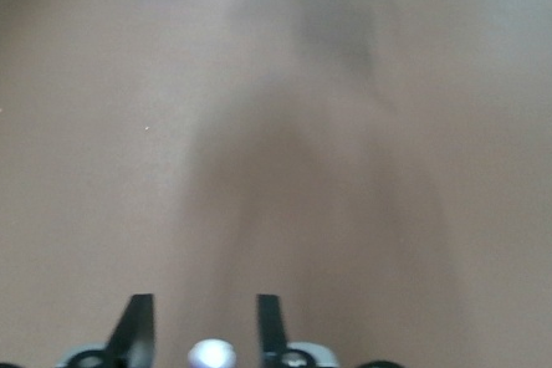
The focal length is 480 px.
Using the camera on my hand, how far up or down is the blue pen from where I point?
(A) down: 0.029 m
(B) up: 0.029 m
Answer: (A) down: 0.029 m
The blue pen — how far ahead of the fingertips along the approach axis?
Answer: 0.028 m
